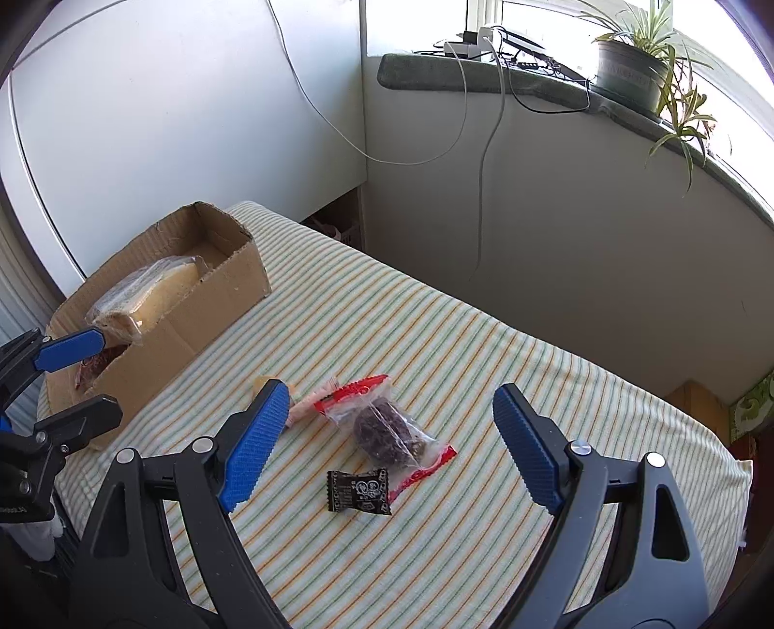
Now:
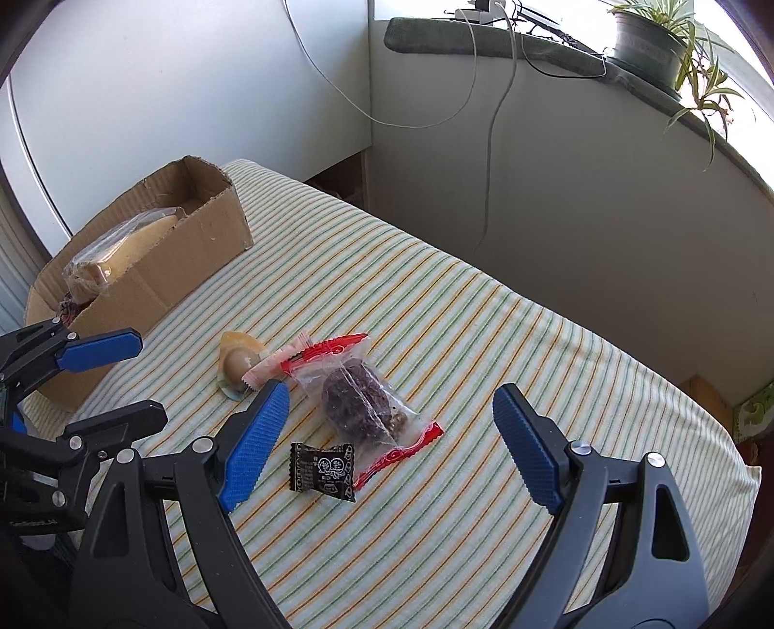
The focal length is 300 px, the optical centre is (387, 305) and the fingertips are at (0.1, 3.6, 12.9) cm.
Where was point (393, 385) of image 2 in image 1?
[412, 417]
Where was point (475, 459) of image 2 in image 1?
[484, 474]
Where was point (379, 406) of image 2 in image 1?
[404, 435]
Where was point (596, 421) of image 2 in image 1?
[586, 435]
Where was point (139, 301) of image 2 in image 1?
[169, 347]
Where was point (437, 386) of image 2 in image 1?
[448, 415]
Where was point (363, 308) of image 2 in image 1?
[380, 351]
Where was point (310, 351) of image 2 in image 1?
[340, 392]
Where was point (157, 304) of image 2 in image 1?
[185, 350]
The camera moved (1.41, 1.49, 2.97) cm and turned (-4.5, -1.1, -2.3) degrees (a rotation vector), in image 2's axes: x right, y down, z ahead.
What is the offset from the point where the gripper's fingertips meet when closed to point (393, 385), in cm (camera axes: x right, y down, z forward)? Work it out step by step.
Same point in image 1: (412, 417)
Lens distortion: too large to triangulate
Estimated depth ≈ 17.0 cm
Right of the camera = (x − centre x) × depth / focal length = (393 − 387) × 17.0 / 300 = 0.3 cm
Down from the camera = (y − centre y) × depth / focal length = (385 − 305) × 17.0 / 300 = 4.5 cm
From the fingertips = (right, down, depth) − fingertips = (0.3, 4.5, 17.0) − (0.1, 3.6, 12.9) = (0.2, 0.9, 4.1) cm
If I closed now, would that point be between the fingertips? no
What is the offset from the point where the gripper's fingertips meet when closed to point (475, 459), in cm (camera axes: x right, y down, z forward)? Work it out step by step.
Same point in image 1: (484, 474)
Lens distortion: too large to triangulate
Estimated depth ≈ 14.3 cm
Right of the camera ≈ 4.8 cm
Down from the camera ≈ 8.4 cm
From the fingertips = (right, down, depth) − fingertips = (4.8, 8.4, 14.3) − (0.1, 3.6, 12.9) = (4.7, 4.8, 1.4) cm
If I closed now, would that point be between the fingertips? no
